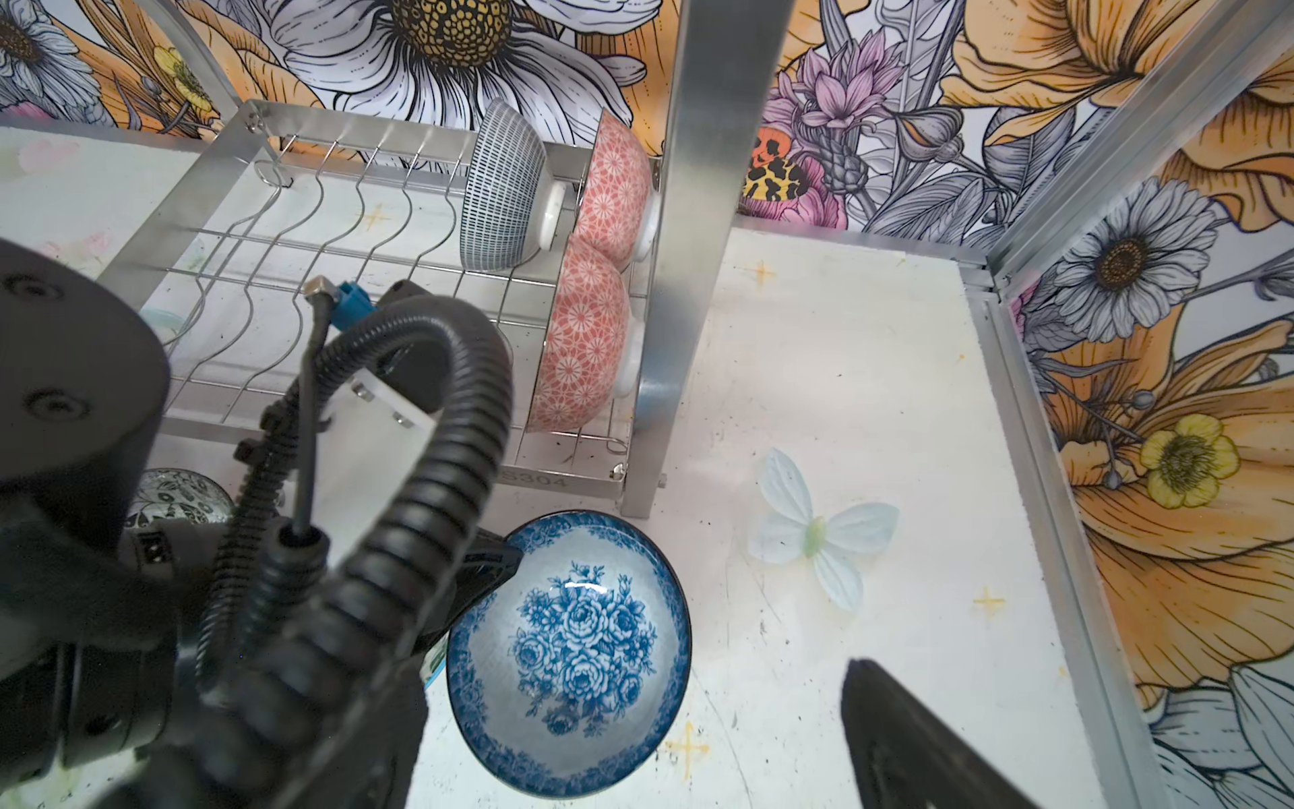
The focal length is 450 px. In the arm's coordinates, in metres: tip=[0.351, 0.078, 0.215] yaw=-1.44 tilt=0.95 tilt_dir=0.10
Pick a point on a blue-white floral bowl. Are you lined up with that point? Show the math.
Blue-white floral bowl: at (568, 664)
Spot straight below the gripper: (615, 682)
Gap right in the image: about -0.026 m
Gap up in the image: about 0.008 m
Image right, in the arm's axes = (cos(yaw), sin(yaw)) = (cos(-1.44), sin(-1.44)) = (0.130, -0.991)
Image up, in the arm's axes = (-sin(yaw), cos(yaw)) = (0.991, 0.130)
Move = gap right * image right + gap up * image up = -0.026 * (0.130, -0.991) + 0.008 * (0.991, 0.130) = (0.005, 0.027) m
Target = tip + move = (0.351, 0.078) + (0.005, 0.027) = (0.356, 0.105) m
Length of the move = sqrt(0.005^2 + 0.027^2) = 0.027 m
Lined up (within 0.02 m)? 0.027 >= 0.02, so no
